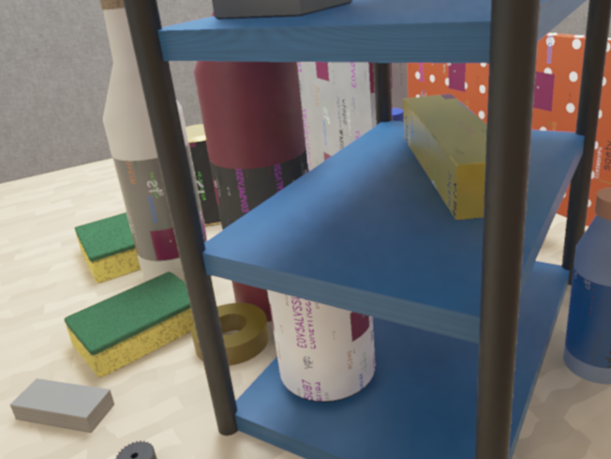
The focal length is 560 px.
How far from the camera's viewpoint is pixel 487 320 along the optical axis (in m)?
0.26

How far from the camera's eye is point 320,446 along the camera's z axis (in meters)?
0.38

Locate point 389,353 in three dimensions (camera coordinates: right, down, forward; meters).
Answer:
(0.068, 0.100, 0.456)

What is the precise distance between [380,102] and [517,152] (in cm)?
35.9

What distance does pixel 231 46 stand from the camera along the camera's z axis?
274 mm

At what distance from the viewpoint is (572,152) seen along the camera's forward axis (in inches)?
17.50

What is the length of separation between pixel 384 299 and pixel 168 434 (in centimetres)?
22.6

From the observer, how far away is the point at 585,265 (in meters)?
0.40

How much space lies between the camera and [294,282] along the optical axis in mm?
322

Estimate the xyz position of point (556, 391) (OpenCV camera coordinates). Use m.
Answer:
(0.187, 0.121, 0.421)

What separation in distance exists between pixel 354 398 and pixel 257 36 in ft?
0.88

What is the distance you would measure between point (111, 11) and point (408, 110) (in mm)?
277

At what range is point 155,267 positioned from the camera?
590 mm

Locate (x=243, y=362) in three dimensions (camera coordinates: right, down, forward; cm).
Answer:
(-5.4, 11.4, 48.9)

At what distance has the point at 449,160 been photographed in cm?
35.8

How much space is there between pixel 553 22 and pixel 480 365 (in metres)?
0.17

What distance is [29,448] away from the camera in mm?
426

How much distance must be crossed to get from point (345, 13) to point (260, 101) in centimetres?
17.4
